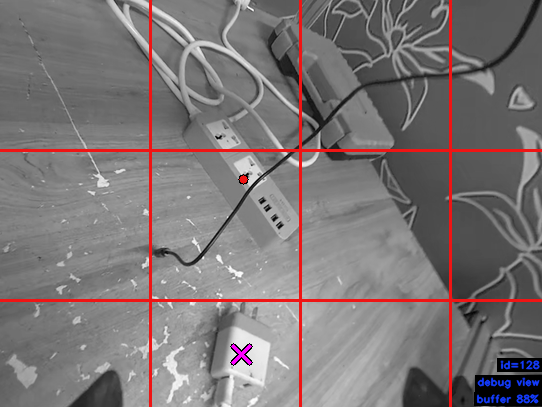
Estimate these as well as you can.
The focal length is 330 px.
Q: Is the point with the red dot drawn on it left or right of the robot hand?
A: That's left.
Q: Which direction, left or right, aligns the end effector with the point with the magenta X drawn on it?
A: Looks like left.
